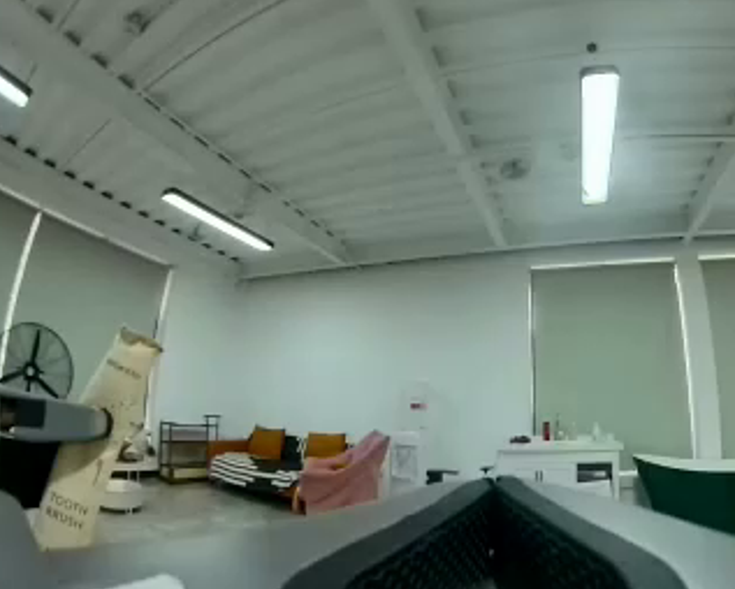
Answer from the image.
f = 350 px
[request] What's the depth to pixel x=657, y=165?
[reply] 191cm
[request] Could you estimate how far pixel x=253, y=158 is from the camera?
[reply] 278cm
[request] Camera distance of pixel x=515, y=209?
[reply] 291cm
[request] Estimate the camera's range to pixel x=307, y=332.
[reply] 442cm
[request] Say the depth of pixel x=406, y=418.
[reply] 315cm
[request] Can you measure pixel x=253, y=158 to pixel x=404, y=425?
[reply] 258cm
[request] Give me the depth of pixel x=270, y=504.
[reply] 314cm
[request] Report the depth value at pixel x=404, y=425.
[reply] 315cm
